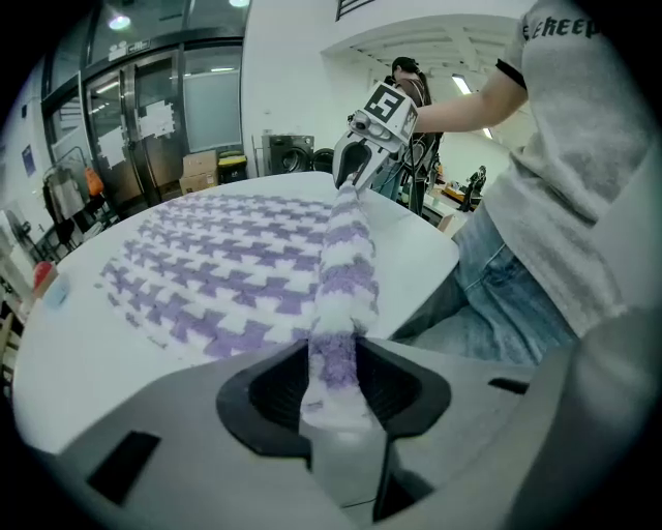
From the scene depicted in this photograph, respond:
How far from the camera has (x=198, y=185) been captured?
1.690 metres

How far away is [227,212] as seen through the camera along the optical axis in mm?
275

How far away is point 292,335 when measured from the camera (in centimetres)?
13.2

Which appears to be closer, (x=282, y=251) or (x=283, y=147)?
(x=282, y=251)

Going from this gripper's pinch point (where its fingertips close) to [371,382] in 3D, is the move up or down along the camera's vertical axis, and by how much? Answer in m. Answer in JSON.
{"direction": "down", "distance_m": 0.021}

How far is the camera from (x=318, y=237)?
23.8 centimetres

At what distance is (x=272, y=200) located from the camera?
334 mm

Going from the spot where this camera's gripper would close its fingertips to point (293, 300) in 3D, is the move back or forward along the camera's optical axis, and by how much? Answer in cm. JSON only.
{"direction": "forward", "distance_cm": 4.1}

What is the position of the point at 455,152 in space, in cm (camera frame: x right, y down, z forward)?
(359.3, -321.3, 331.0)

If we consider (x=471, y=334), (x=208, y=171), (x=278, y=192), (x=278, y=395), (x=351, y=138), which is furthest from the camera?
(x=208, y=171)

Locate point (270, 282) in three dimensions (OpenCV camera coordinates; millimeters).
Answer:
(-68, 22, 165)

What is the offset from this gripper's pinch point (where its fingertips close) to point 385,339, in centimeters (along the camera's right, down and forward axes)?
(4.7, 2.7, 4.0)

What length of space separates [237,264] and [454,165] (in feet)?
19.077

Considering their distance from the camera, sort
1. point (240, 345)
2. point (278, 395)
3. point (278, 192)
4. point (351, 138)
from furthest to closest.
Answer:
1. point (278, 192)
2. point (351, 138)
3. point (240, 345)
4. point (278, 395)

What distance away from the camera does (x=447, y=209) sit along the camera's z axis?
153.9cm

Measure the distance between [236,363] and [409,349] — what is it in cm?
9.5

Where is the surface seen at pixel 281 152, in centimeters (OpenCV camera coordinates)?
(-74.0, -160.2, 195.6)

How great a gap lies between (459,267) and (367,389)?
0.274 m

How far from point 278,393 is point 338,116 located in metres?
3.926

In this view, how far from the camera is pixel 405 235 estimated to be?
0.981ft

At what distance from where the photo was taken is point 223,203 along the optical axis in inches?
12.16

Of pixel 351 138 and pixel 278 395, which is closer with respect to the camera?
pixel 278 395

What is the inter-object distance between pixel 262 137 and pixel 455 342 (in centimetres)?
286.6

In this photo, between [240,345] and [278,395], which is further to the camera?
[240,345]

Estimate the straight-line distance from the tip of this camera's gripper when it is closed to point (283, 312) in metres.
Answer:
0.062

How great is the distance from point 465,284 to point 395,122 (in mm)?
281

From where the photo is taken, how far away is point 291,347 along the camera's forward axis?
93 mm
